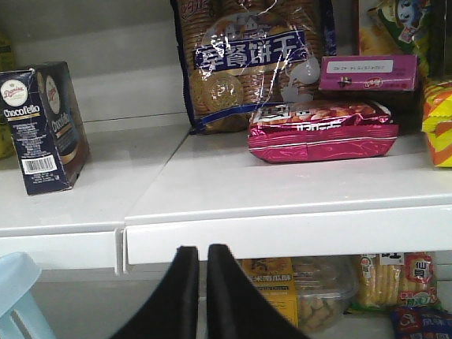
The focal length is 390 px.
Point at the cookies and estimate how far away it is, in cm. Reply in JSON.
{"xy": [39, 127], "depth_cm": 36.9}
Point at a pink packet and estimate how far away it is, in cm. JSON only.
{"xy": [319, 130], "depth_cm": 33.7}
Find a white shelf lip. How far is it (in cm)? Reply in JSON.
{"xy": [279, 230], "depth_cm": 26.7}
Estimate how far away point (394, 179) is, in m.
0.291
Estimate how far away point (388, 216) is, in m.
0.253
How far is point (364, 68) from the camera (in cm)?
38.2
